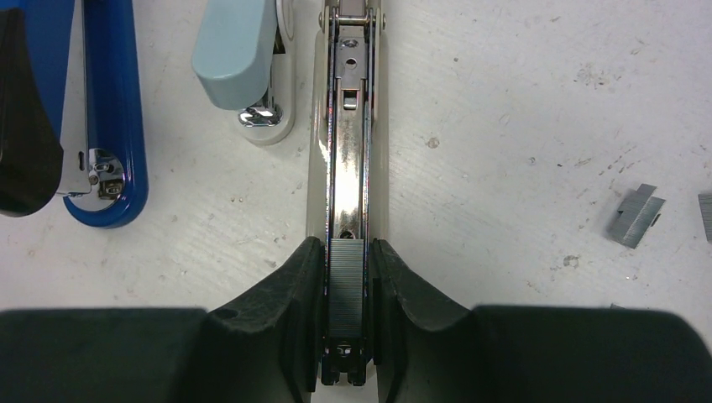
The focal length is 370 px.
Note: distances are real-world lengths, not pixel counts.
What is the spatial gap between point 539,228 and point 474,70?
0.247 feet

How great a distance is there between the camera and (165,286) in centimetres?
16.6

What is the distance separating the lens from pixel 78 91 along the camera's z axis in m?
0.145

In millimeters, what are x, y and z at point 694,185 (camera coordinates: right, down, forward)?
(145, -7, 153)

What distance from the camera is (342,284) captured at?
0.129 meters

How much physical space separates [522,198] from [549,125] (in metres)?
0.034

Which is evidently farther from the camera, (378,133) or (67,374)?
(378,133)

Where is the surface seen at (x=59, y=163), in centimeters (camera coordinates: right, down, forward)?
(-10.5, -1.3, 12.8)

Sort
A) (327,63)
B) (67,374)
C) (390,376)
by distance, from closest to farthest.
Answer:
1. (67,374)
2. (390,376)
3. (327,63)

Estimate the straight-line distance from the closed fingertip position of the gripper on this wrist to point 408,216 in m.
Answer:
0.032

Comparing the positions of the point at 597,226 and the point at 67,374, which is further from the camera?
the point at 597,226

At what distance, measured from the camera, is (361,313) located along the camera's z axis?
0.128 meters

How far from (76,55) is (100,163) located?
0.147 feet

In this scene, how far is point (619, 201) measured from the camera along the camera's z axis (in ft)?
0.508

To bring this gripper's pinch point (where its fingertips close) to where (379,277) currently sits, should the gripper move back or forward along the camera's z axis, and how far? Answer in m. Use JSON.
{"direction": "back", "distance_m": 0.038}

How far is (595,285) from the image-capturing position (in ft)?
0.504

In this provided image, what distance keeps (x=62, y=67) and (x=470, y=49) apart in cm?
16.5

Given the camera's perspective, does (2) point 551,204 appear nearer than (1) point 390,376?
No

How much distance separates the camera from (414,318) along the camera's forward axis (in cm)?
6.7

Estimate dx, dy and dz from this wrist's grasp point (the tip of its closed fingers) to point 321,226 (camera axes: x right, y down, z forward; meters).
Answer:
(-0.011, -0.007, 0.006)

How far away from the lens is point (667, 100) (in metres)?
0.156

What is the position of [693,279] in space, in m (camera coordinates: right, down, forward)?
(0.143, 0.033, 0.151)

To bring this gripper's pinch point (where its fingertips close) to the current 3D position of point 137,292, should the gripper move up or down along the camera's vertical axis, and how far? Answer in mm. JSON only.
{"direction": "down", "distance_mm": 24}

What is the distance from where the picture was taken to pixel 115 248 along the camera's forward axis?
169 mm

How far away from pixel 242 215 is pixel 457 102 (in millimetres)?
109

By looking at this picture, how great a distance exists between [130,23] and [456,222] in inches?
7.02

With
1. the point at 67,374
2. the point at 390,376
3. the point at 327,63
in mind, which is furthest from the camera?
the point at 327,63
